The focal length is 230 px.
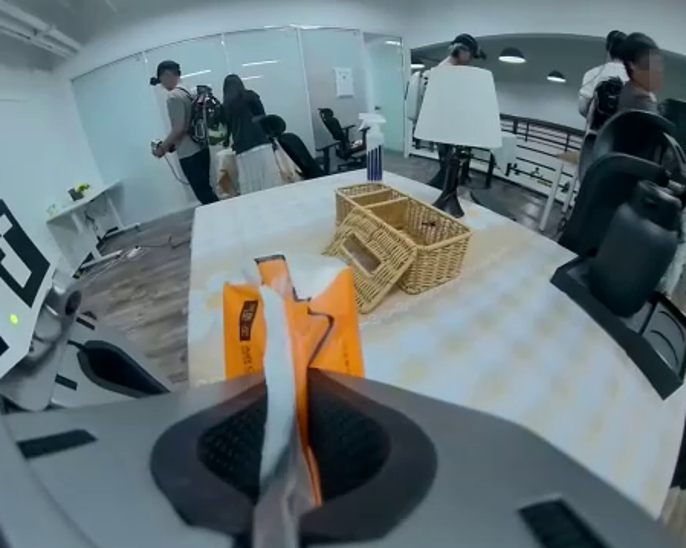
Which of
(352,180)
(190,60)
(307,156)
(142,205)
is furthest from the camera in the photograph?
(142,205)

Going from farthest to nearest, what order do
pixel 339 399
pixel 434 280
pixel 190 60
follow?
pixel 190 60, pixel 434 280, pixel 339 399

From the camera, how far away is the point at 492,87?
1.235 ft

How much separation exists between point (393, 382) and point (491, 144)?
51.0 cm

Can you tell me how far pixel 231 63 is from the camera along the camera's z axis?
2.214m

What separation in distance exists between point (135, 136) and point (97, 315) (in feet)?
8.249

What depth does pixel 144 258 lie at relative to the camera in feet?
6.133

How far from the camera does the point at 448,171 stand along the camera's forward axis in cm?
55.5

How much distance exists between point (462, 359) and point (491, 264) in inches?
9.41

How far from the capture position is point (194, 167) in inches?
71.42

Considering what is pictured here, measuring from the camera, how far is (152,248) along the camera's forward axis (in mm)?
2032

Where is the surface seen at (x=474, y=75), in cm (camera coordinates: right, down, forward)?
(29.4, -40.6, 36.9)

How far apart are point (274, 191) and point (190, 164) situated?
1.713 metres

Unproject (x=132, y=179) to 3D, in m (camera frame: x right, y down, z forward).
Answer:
(-2.923, -1.331, 2.287)

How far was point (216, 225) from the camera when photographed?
0.602 meters

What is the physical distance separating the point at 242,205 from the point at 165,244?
6.819 ft

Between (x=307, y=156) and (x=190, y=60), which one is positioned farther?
(x=190, y=60)

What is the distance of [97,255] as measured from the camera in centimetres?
179.5

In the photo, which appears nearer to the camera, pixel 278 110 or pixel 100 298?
pixel 100 298

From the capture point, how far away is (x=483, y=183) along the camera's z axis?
2908 millimetres

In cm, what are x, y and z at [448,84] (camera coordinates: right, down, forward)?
(24.6, -40.6, 40.6)

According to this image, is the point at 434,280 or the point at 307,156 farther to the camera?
the point at 307,156

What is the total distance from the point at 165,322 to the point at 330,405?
1655 millimetres
